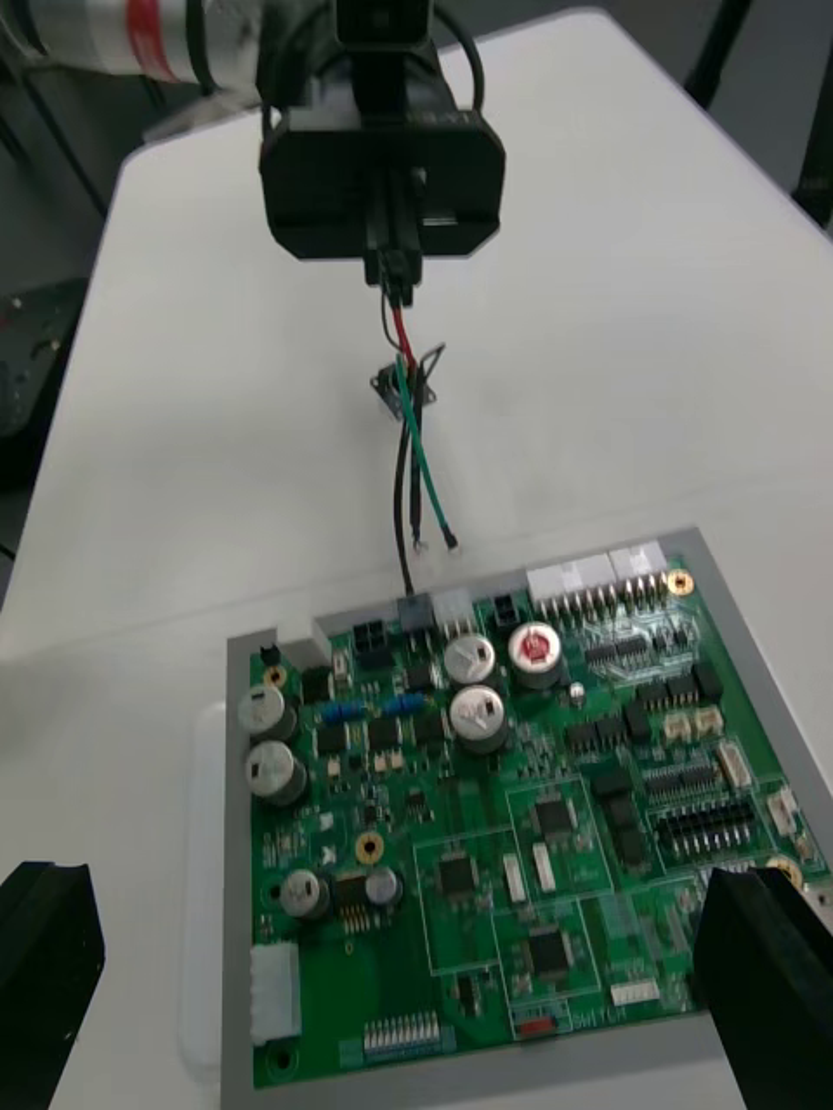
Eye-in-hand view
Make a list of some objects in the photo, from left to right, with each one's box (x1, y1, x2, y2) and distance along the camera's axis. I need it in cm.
white plastic tray: [179, 702, 226, 1087], 23.7 cm
gray mounting plate: [220, 529, 833, 1110], 18.0 cm
green circuit board: [250, 560, 828, 1089], 20.8 cm

